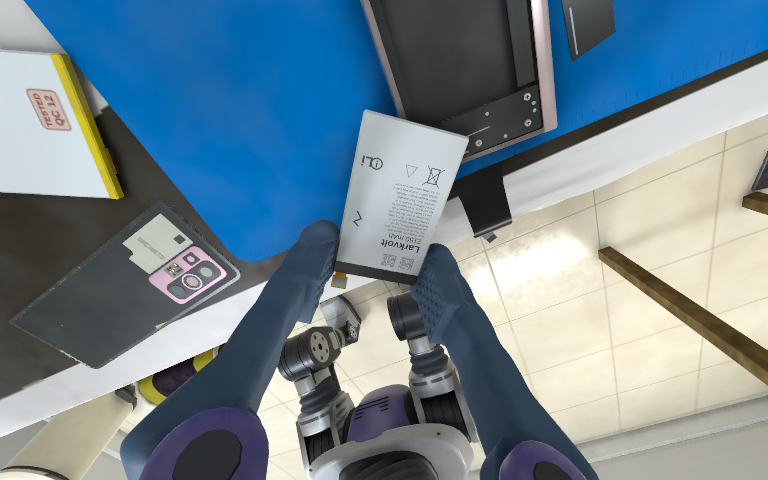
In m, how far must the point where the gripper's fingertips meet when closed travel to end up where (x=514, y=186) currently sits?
0.086

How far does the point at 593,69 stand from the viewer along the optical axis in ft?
0.415

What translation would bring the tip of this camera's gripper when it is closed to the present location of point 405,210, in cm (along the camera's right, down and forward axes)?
(1.2, -2.2, -2.1)

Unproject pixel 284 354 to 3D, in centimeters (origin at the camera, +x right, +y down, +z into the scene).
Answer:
(-28.3, 32.6, 79.8)

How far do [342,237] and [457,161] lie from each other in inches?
2.18

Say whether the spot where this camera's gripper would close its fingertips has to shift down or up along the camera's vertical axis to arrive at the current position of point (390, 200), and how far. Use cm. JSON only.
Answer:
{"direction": "up", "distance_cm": 2.5}

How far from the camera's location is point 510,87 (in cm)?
12.0

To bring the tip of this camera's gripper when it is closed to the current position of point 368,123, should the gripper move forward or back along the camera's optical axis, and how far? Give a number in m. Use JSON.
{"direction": "back", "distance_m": 0.037}

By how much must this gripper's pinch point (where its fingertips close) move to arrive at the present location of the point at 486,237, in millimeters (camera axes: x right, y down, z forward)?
(76, -11, 64)

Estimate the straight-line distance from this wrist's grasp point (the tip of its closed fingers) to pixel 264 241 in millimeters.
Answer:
72

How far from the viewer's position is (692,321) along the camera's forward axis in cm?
75.4

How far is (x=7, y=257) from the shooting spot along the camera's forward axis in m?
0.164

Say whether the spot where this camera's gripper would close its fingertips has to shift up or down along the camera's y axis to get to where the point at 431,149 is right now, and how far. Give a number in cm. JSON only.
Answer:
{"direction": "up", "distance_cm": 4.3}

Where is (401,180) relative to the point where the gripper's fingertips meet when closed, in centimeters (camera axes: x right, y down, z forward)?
(1.0, -3.3, -2.7)

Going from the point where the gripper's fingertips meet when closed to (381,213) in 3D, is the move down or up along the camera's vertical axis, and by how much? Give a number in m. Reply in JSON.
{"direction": "up", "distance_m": 0.020}

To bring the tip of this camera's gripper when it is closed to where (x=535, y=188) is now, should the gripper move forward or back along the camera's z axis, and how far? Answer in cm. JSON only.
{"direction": "forward", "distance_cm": 1.9}

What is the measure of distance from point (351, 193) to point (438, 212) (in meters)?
0.036

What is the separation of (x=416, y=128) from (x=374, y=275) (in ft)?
0.214

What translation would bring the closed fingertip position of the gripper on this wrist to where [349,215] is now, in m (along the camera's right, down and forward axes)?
(-0.011, -0.020, -0.021)

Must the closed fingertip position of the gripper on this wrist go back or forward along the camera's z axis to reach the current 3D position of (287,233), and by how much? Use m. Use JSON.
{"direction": "forward", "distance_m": 0.025}
